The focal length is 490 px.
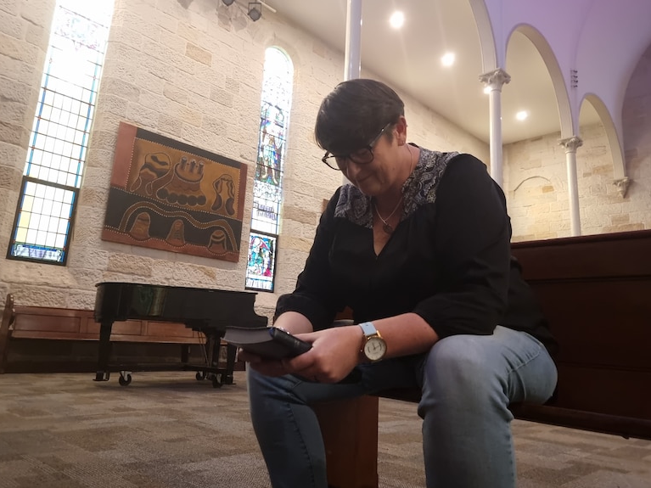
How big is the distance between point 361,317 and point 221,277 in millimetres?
6342

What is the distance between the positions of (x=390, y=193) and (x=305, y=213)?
291 inches

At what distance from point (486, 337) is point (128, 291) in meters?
4.14

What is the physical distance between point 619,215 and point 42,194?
467 inches

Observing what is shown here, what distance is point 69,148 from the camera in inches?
251

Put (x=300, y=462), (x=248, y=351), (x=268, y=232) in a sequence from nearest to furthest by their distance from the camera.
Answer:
(x=248, y=351), (x=300, y=462), (x=268, y=232)

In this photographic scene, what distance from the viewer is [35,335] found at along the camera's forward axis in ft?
17.9

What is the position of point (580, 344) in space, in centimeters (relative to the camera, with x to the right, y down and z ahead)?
(74, 29, 141)

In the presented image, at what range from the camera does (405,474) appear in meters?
2.05

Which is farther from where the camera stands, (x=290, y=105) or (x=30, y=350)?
(x=290, y=105)

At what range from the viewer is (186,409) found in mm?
3526

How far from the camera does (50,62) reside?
250 inches

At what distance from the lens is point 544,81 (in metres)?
10.6

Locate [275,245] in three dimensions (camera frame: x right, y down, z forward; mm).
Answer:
(-860, 29, 8362)

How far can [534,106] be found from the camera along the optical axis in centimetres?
1162

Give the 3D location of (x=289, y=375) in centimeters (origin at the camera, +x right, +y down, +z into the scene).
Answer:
(-9, 32, 119)

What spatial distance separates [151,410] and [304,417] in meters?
2.61

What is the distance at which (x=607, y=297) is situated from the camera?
138 cm

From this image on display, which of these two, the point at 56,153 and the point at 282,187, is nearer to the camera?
the point at 56,153

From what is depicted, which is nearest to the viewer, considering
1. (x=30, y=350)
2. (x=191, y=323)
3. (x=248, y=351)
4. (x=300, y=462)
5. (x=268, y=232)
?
(x=248, y=351)

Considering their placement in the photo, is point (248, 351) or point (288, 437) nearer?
point (248, 351)

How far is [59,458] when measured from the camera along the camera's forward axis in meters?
2.03

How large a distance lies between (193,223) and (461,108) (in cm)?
751
